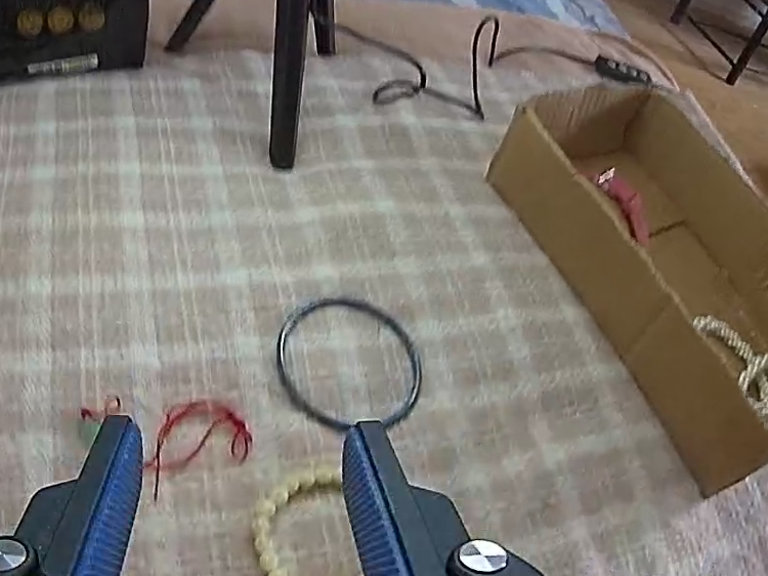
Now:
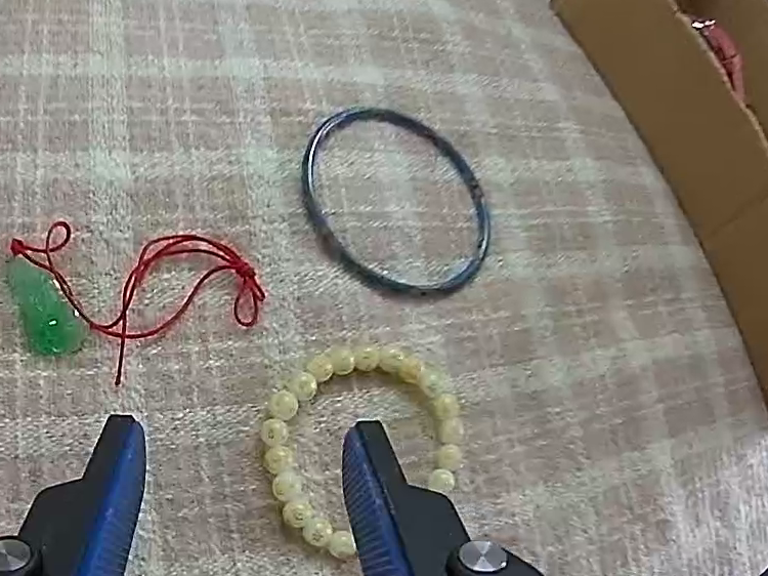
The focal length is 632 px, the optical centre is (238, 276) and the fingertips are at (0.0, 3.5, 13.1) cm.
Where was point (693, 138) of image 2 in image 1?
[601, 275]
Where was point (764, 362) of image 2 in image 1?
[686, 444]
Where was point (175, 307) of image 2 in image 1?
[192, 448]
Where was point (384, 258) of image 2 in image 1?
[338, 406]
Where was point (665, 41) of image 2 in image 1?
[568, 199]
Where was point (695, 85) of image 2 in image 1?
[596, 232]
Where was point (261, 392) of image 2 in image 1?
[251, 500]
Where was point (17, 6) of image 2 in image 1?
[71, 237]
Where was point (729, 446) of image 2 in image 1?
[652, 516]
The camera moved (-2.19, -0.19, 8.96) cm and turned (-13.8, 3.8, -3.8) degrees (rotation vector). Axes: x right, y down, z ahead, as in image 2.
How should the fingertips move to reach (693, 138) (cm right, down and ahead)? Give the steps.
Match in image 1: (601, 275)
Lens distortion: too large to triangulate
Estimated depth ≈ 22.4 cm
Right of the camera ≈ 20.4 cm
Down from the camera ≈ -6.2 cm
Offset = (right, down, depth) − fingertips = (20.4, -6.2, 22.4) − (0.0, 3.5, 13.1) = (20.4, -9.7, 9.3) cm
Is that point where the fingertips would close? no
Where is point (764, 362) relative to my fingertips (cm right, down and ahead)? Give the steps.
Match in image 1: (686, 444)
Lens distortion: too large to triangulate
Estimated depth ≈ 21.2 cm
Right of the camera ≈ 24.1 cm
Down from the camera ≈ 3.9 cm
Offset = (right, down, depth) − fingertips = (24.1, 3.9, 21.2) − (0.0, 3.5, 13.1) = (24.1, 0.4, 8.1) cm
Is that point where the fingertips would close? no
